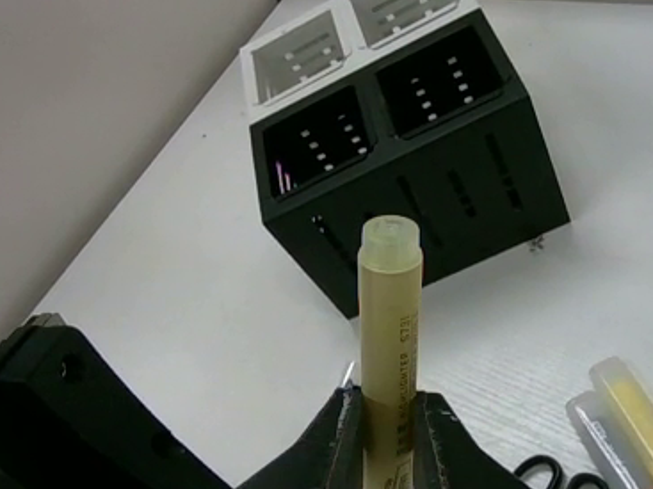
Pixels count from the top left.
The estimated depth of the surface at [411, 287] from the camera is 123mm.
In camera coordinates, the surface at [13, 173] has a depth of 750mm.
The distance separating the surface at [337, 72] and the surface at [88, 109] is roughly 374mm.
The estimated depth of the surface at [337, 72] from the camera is 531mm.
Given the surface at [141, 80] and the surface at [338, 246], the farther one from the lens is the surface at [141, 80].
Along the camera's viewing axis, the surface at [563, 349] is 453mm out.
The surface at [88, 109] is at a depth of 795mm.
